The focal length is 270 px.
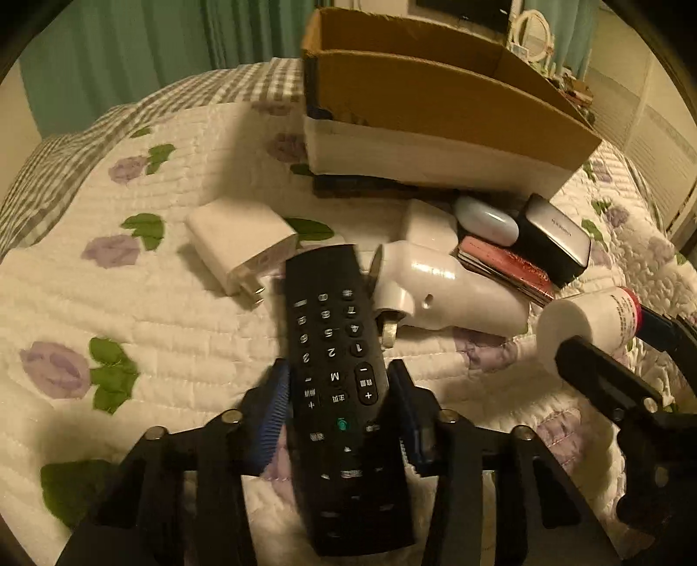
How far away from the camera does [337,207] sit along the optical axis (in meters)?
0.181

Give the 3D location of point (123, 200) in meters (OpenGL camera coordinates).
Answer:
(-0.175, 0.079, -0.154)

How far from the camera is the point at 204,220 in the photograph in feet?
0.439

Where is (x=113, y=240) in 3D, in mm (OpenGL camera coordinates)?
(-156, 41, -135)

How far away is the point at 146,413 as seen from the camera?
0.096m

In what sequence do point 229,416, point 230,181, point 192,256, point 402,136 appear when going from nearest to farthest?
point 229,416, point 402,136, point 192,256, point 230,181

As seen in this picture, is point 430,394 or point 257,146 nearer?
point 430,394

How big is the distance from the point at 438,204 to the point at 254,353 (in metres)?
0.164

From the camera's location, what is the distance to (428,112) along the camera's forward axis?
109 millimetres

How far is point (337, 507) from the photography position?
81 millimetres

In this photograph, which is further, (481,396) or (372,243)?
(372,243)

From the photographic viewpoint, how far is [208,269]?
14.5cm

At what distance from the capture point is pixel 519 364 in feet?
0.421

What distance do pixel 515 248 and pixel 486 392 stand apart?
4.35 inches

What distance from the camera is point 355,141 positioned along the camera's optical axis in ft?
0.429

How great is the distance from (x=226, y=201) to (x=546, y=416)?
0.231 metres

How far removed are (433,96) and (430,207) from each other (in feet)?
0.282

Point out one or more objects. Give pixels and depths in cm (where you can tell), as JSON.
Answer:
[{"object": "white charger", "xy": [235, 243], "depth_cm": 13.3}, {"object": "grey checked cover", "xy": [65, 165]}, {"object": "black remote", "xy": [337, 361], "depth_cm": 11.0}]
